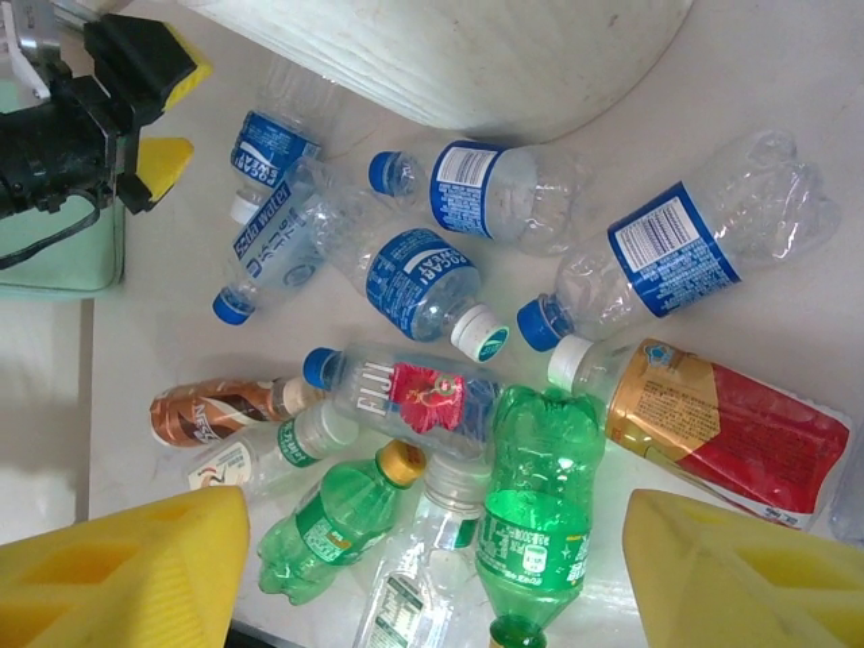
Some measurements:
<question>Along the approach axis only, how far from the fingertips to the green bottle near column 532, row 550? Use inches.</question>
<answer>about 4.8 inches</answer>
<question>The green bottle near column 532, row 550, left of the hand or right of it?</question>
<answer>right</answer>
